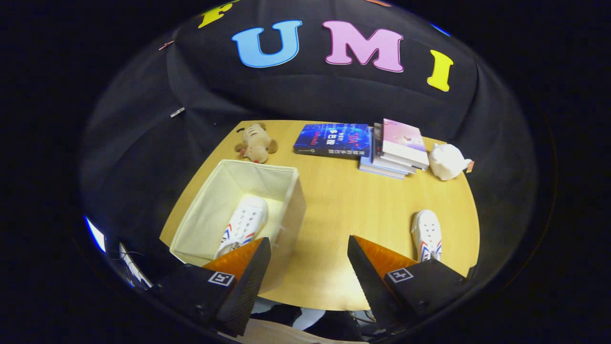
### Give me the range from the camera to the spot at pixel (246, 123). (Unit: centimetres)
The depth is 81.4cm.

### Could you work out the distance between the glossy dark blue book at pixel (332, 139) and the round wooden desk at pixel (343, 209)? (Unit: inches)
Straight line: 11.2in.

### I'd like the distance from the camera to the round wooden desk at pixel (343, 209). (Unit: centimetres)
41.4cm from the camera.

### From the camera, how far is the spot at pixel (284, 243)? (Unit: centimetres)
That's 26.5cm.

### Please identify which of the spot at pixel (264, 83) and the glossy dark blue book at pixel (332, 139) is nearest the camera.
Should be the glossy dark blue book at pixel (332, 139).

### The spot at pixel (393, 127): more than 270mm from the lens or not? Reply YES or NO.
YES

